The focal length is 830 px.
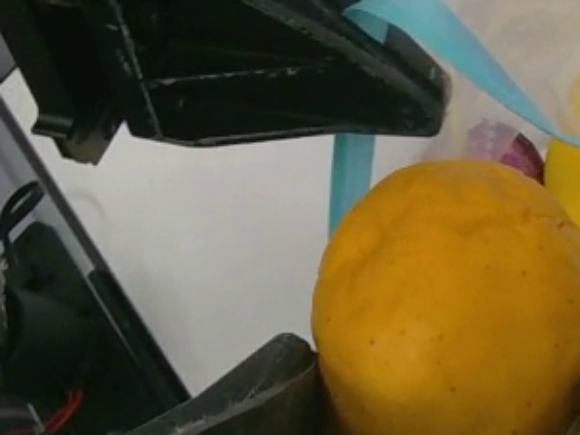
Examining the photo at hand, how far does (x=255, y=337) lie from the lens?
50.3cm

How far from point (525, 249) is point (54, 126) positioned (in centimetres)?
14.7

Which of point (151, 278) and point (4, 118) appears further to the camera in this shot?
point (4, 118)

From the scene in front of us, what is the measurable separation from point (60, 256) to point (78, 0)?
15.96 inches

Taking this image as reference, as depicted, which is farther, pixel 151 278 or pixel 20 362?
pixel 151 278

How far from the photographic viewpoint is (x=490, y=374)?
0.405 feet

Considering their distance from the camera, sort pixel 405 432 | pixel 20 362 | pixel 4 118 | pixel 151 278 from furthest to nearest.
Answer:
pixel 4 118
pixel 151 278
pixel 20 362
pixel 405 432

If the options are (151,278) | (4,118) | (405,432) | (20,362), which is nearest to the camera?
(405,432)

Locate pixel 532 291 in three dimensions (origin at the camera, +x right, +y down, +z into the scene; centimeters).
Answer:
(3.9, 1.2, 12.8)

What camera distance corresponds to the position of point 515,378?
123 mm

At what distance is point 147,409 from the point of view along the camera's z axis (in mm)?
519

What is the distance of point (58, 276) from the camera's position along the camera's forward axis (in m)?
0.592

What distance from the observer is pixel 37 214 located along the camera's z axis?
2.062 ft

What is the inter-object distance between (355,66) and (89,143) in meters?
0.075

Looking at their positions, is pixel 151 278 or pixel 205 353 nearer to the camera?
pixel 205 353

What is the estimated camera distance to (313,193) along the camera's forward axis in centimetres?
51.7

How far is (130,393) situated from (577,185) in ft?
0.974

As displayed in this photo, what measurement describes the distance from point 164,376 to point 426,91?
0.341 m

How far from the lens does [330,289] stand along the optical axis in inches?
5.48

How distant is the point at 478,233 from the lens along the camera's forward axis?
13.2 centimetres

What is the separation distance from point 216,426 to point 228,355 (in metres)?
0.413

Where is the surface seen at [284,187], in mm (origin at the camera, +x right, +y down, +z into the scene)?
(-1, -18, 529)

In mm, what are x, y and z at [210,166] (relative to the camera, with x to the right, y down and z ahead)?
(-47, -33, 567)
